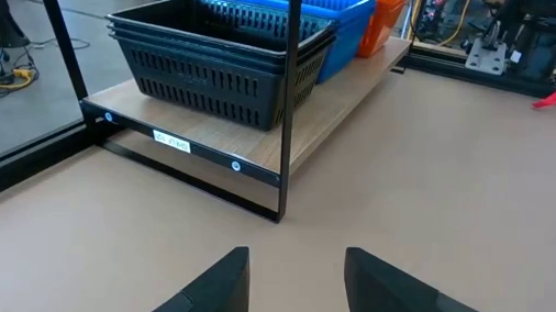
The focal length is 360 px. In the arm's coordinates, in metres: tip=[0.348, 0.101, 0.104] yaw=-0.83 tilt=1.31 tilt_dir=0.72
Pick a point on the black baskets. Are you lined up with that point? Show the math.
Black baskets: at (212, 54)
Where the gripper would land if lowered straight down: below the picture
Gap right in the picture: about -0.051 m
Gap up in the picture: about 0.194 m
Picture right, in the arm's axes = (cos(yaw), sin(yaw)) = (cos(-0.83), sin(-0.83)) = (0.675, -0.738)
Picture up, in the arm's axes = (-sin(yaw), cos(yaw)) = (0.738, 0.675)
Move = gap right * picture right + gap up * picture up = -0.051 * (0.675, -0.738) + 0.194 * (0.738, 0.675) = (0.109, 0.169) m
Target = tip + move = (0.348, 0.101) + (0.109, 0.169) = (0.457, 0.270) m
Distance to move = sqrt(0.109^2 + 0.169^2) = 0.201 m
Lined up (within 0.02 m)? 0.201 >= 0.02, so no
